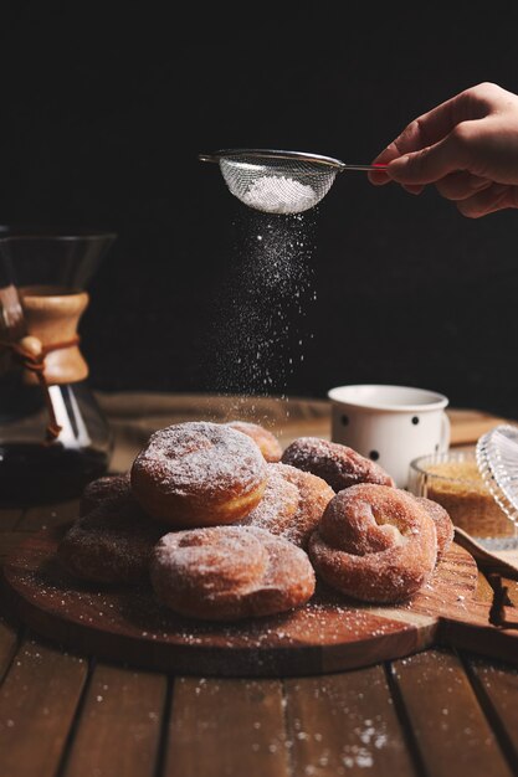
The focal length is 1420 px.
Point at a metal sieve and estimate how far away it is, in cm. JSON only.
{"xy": [278, 176], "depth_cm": 99.2}
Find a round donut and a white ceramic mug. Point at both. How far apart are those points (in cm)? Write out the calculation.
Round donut: at (230, 574), depth ~ 78.6 cm
White ceramic mug: at (390, 425), depth ~ 107.2 cm
Offset in the image plane ~ 13.8 cm
Depth offset = 107.2 - 78.6 = 28.6 cm
Straight-line distance = sqrt(offset in the image plane**2 + depth offset**2) = sqrt(13.8**2 + 28.6**2) = 31.8 cm
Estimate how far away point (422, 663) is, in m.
0.807
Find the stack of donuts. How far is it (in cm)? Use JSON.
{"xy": [251, 525], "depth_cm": 86.0}
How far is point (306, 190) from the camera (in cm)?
100.4
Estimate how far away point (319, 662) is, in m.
0.787
